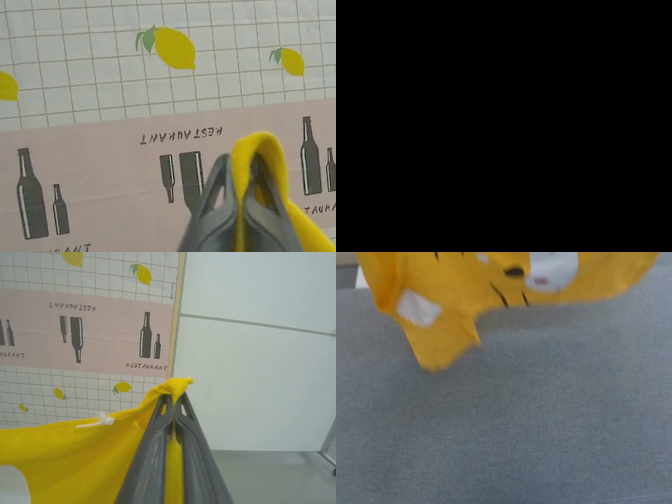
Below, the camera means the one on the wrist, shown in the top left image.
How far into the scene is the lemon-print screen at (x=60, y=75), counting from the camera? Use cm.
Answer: approximately 70.8 cm
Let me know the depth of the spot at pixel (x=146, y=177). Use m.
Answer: approximately 0.714 m
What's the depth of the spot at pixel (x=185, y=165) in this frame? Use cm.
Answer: approximately 71.7 cm
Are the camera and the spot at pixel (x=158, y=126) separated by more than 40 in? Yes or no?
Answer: no
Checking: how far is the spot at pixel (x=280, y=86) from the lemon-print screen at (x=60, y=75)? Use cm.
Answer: approximately 44.8 cm
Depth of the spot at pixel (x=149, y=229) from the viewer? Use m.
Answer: approximately 0.714 m
